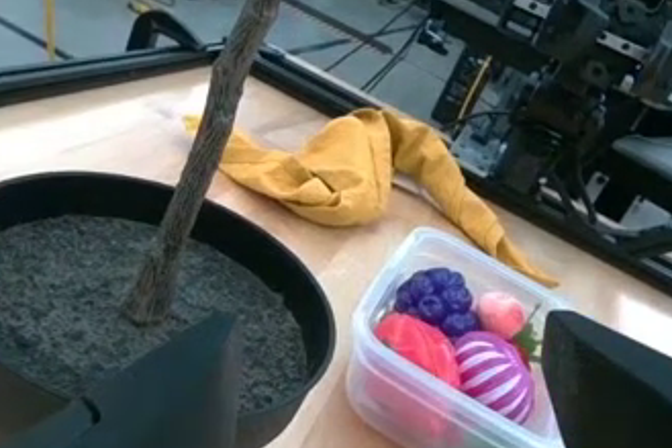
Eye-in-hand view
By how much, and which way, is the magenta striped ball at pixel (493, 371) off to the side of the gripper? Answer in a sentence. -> Relative to the jaws, the side-to-side position of the magenta striped ball at pixel (493, 371) is 2.7in to the right.
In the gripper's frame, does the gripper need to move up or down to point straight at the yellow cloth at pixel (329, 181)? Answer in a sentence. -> To aim directly at the yellow cloth at pixel (329, 181), the end effector must shift, in its own frame, down.
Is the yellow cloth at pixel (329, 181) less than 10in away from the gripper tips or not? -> no
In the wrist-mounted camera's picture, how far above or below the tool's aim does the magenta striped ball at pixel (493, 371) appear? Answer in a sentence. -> The up/down move of the end effector in its own frame that lines it up with the magenta striped ball at pixel (493, 371) is 5.1in down.
